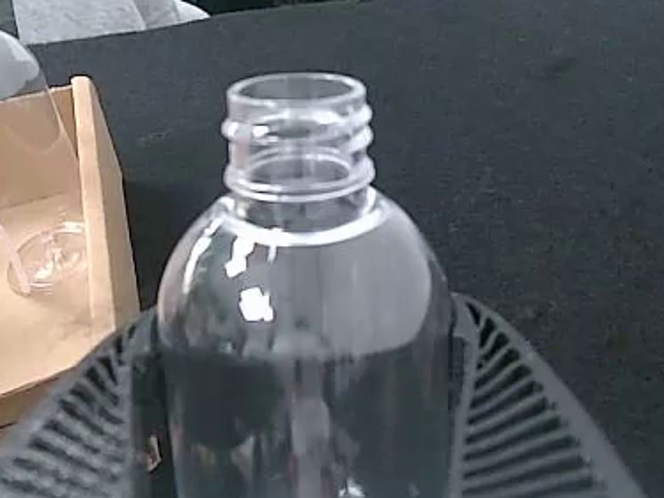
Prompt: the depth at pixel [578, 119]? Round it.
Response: 32cm from the camera.

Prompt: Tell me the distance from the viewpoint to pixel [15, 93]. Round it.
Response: It's about 25cm away.

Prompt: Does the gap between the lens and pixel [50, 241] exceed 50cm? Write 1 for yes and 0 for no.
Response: 0

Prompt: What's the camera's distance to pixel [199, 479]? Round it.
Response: Around 12cm.

